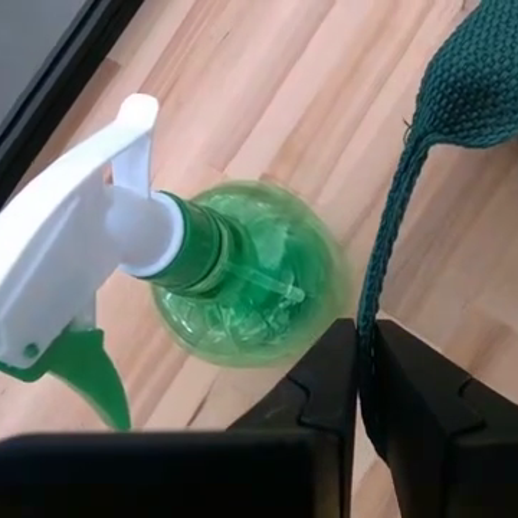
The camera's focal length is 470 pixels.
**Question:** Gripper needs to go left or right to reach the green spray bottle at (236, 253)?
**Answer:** Left for the green spray bottle at (236, 253).

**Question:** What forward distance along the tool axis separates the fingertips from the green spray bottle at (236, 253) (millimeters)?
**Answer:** About 68 millimeters.

